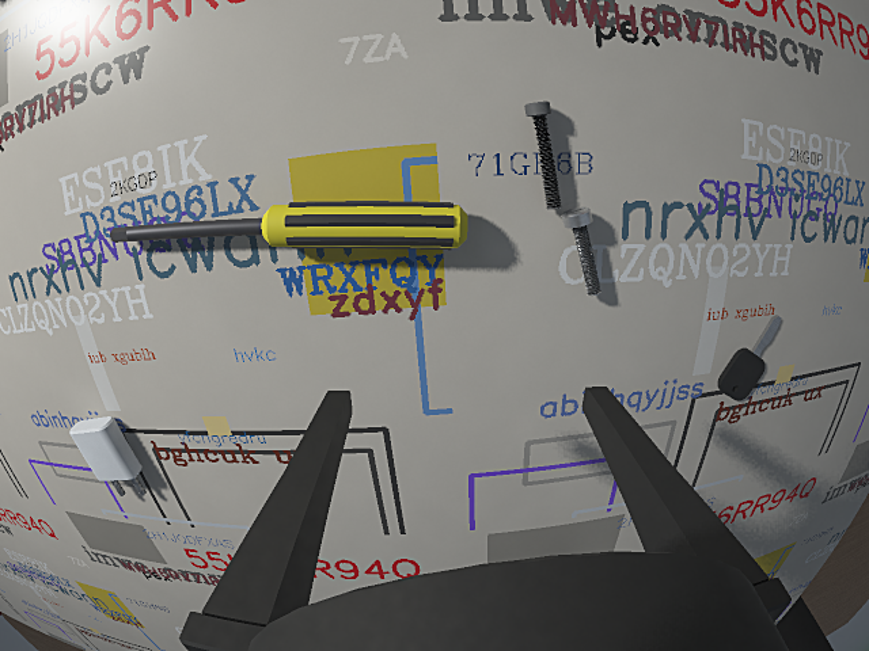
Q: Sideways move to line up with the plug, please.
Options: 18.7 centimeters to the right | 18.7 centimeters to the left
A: 18.7 centimeters to the left
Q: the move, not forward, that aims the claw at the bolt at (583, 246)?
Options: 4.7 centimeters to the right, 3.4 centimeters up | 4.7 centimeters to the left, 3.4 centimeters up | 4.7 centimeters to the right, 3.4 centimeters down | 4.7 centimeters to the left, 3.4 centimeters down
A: 4.7 centimeters to the right, 3.4 centimeters up
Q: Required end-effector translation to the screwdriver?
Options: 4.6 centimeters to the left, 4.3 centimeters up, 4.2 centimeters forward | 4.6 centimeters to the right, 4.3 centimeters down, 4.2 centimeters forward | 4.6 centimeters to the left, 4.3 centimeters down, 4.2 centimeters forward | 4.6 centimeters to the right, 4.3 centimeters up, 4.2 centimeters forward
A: 4.6 centimeters to the left, 4.3 centimeters up, 4.2 centimeters forward
